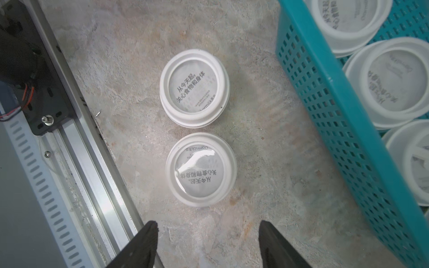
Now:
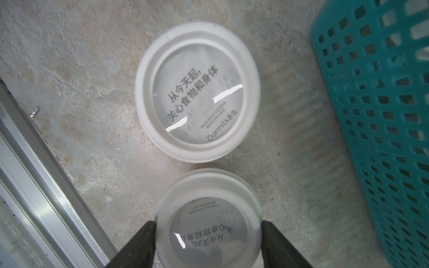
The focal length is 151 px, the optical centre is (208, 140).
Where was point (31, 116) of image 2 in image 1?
[95, 116]
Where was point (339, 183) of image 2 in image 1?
[317, 162]
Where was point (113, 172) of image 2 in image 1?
[142, 154]
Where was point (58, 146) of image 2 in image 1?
[108, 135]
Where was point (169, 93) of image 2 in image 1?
[178, 87]
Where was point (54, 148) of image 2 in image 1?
[106, 137]
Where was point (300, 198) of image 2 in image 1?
[284, 175]
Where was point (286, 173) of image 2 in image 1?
[270, 154]
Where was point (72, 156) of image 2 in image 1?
[116, 142]
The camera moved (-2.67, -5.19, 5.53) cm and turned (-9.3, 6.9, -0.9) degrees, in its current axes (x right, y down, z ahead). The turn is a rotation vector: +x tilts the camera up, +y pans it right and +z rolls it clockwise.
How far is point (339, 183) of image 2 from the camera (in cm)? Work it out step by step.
In image 1: (317, 162)
Lens distortion: small
Without the rotation = (317, 162) rotated by (9.3, -6.9, 0.9) degrees = (290, 138)
Disparity in x = 290 - 339 = -49 px
Pixels from centre = 290 - 208 = 82 px
Depth = (focal length * move right - pixels from centre * move ahead) / disparity = (151 * (-2.67) - 82 * 5.53) / (-49) = (-403.17 - 453.46) / (-49) = -856.63 / (-49) = 17.5 cm
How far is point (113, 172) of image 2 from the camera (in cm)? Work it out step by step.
In image 1: (142, 154)
Lens distortion: small
Without the rotation = (142, 154) rotated by (9.3, -6.9, 0.9) degrees = (119, 128)
Disparity in y = 128 - 172 = -44 px
Pixels from centre = 128 - 140 = -12 px
Depth = (focal length * move down - pixels from centre * move ahead) / disparity = (151 * (-5.19) - (-12) * 5.53) / (-44) = (-783.69 - (-66.36)) / (-44) = -717.33 / (-44) = 16.3 cm
